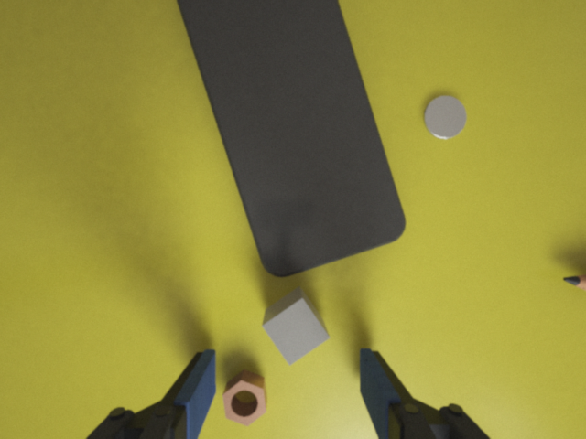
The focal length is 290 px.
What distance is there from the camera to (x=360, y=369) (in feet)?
0.469

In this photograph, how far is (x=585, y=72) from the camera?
0.489 feet

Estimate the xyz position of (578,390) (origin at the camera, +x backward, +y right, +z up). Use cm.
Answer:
(-15.2, 15.0, -9.0)

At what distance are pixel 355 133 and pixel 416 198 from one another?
4.6cm

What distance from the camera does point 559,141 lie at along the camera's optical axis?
149 mm

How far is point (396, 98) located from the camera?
146mm

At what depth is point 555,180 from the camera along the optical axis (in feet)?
0.491

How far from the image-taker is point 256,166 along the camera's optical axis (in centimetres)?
13.7

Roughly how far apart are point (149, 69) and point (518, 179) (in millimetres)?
194

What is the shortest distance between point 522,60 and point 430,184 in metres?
0.079

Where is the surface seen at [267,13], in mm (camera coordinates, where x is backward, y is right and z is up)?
(-136, -12, 97)

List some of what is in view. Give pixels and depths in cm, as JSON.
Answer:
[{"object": "coin", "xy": [444, 117], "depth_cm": 14.5}, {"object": "phone", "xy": [296, 129], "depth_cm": 13.7}, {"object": "block", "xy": [295, 326], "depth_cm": 12.5}, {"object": "nut", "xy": [240, 407], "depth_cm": 14.2}]

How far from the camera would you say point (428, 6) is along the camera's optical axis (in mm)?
146

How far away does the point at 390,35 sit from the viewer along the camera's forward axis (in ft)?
0.478
